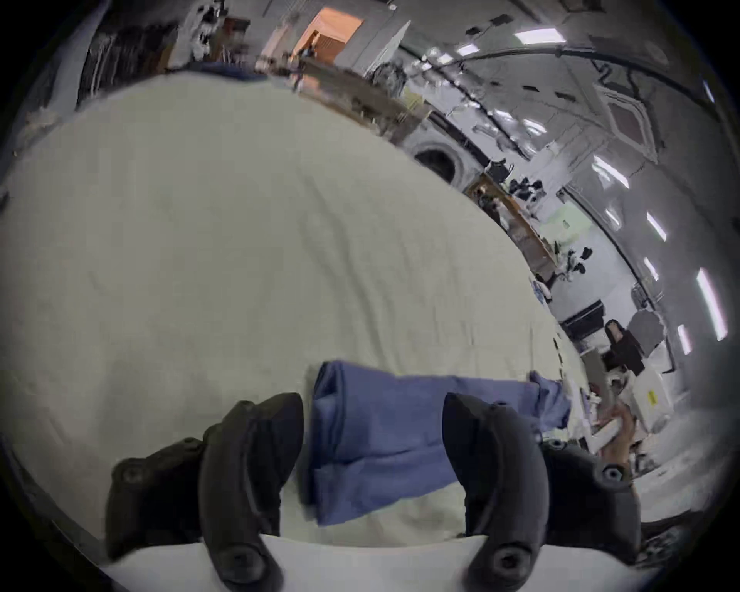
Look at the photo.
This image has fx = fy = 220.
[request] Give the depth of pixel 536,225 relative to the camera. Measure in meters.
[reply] 4.402m
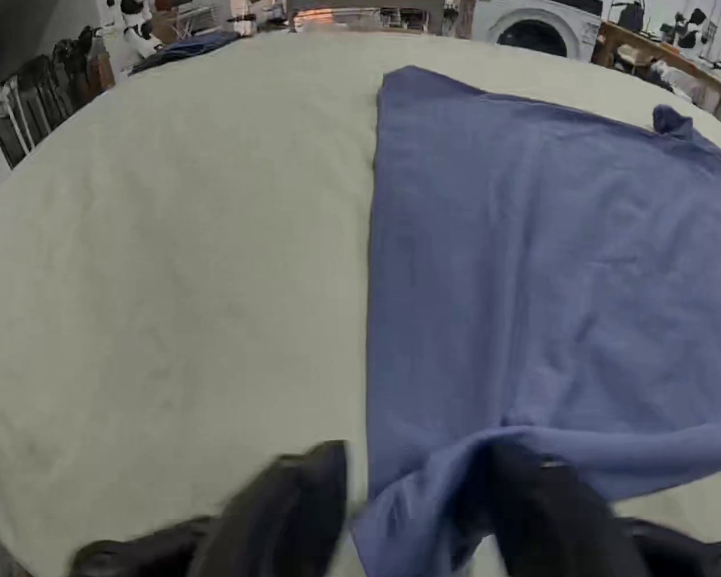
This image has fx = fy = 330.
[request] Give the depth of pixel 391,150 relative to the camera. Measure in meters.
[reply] 0.261m
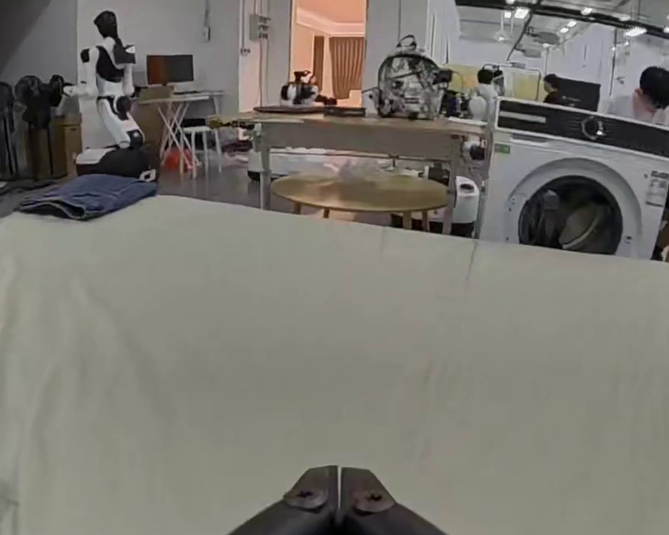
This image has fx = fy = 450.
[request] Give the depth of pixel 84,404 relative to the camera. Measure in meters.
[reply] 0.365m
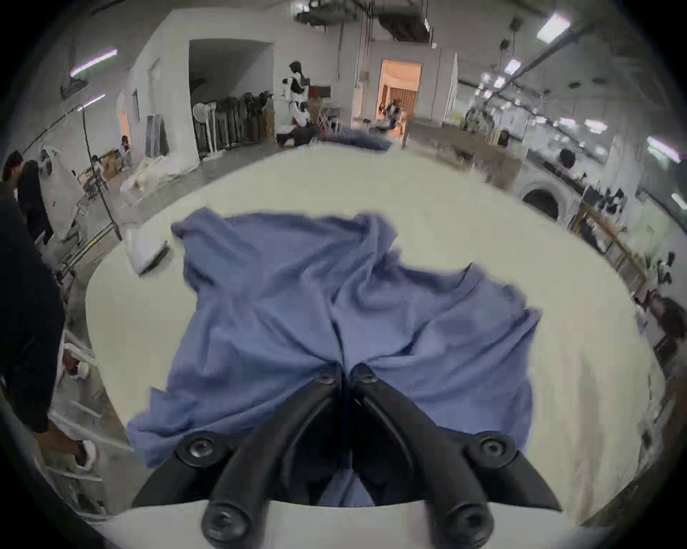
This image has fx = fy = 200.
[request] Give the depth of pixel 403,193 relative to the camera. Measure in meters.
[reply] 0.420m
